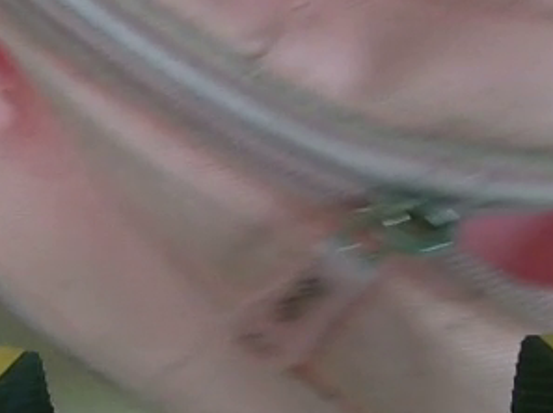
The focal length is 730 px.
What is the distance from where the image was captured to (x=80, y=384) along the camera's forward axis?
0.684 feet

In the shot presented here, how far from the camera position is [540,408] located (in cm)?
9.0

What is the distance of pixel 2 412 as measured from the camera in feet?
0.278

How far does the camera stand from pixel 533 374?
92mm

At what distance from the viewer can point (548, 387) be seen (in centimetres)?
8.8
